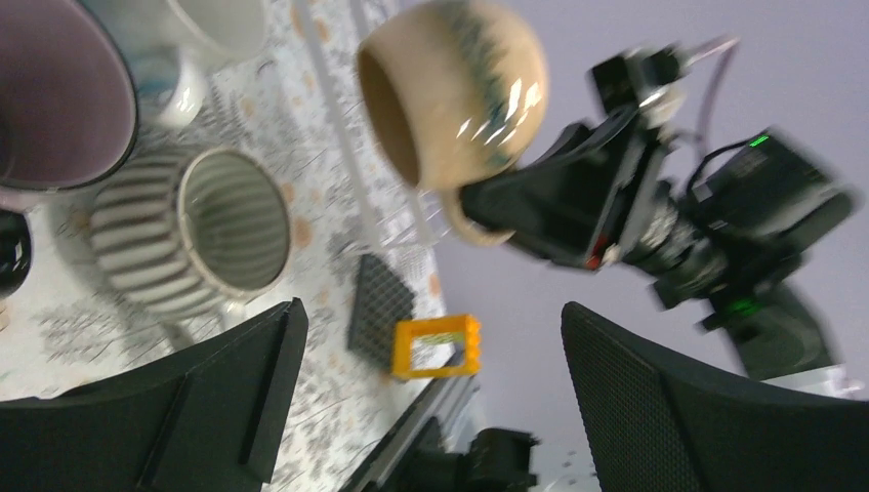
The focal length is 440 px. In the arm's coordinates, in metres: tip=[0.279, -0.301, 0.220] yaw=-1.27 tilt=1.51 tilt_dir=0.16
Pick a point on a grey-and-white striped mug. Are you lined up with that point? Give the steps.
Grey-and-white striped mug: pixel (197, 199)
Spot straight below the gripper: (45, 369)
Gap right in the picture ≈ 0.033 m
Gap up in the picture ≈ 0.125 m
Picture right, in the arm's axes = (cos(yaw), sin(yaw)) = (cos(-1.27), sin(-1.27)) = (0.296, -0.955)
Picture up, in the arm's axes = (-sin(yaw), cos(yaw)) = (0.955, 0.296)
Move = gap right * picture right + gap up * picture up = 0.033 * (0.296, -0.955) + 0.125 * (0.955, 0.296) = (0.129, 0.005) m
Target = tip + move = (0.279, -0.301) + (0.129, 0.005) = (0.408, -0.296) m
Length of the move = sqrt(0.129^2 + 0.005^2) = 0.129 m
Lined up (within 0.02 m)? 0.129 >= 0.02, so no
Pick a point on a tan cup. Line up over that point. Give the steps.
Tan cup: pixel (451, 62)
Spot straight below the gripper: (45, 369)
Gap right in the picture ≈ -0.004 m
Gap up in the picture ≈ 0.119 m
Picture right, in the arm's axes = (cos(yaw), sin(yaw)) = (cos(-1.27), sin(-1.27)) = (0.296, -0.955)
Picture up, in the arm's axes = (-sin(yaw), cos(yaw)) = (0.955, 0.296)
Move = gap right * picture right + gap up * picture up = -0.004 * (0.296, -0.955) + 0.119 * (0.955, 0.296) = (0.112, 0.039) m
Target = tip + move = (0.279, -0.301) + (0.112, 0.039) = (0.391, -0.262) m
Length of the move = sqrt(0.112^2 + 0.039^2) = 0.119 m
Already lined up (within 0.02 m)? 0.119 >= 0.02, so no
